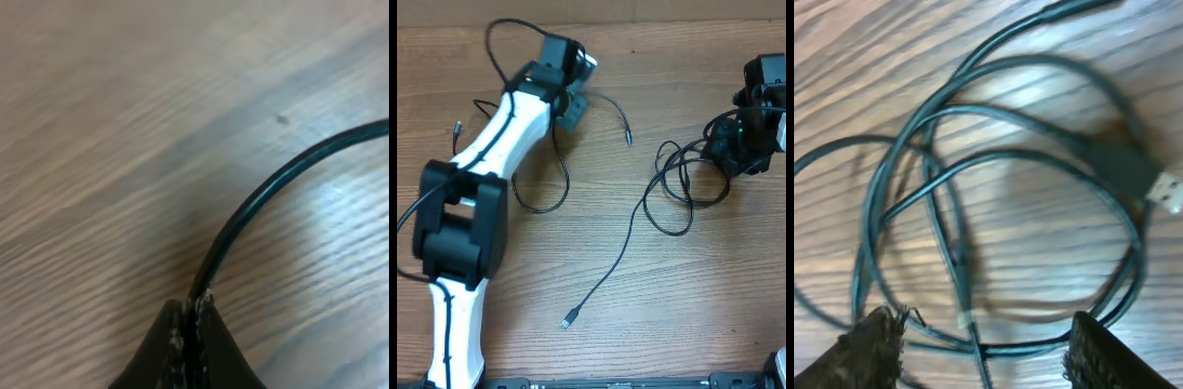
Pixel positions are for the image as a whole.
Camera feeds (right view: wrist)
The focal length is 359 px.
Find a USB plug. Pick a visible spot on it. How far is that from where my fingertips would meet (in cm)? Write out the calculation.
Where the fingertips would meet: pixel (988, 327), depth ≈ 9.5 cm
USB plug: pixel (1172, 193), depth ≈ 13.9 cm
Ahead = object depth - fingertip depth = 13.9 - 9.5 = 4.4 cm
Right of the fingertips ≈ 7.2 cm
Down from the fingertips ≈ -3.6 cm
Straight-line distance = √(ahead² + right² + down²) = √(4.4² + 7.2² + (-3.6)²) = 9.2 cm
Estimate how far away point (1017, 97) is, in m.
0.153
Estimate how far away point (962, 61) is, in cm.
15.4
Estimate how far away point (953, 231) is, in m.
0.183
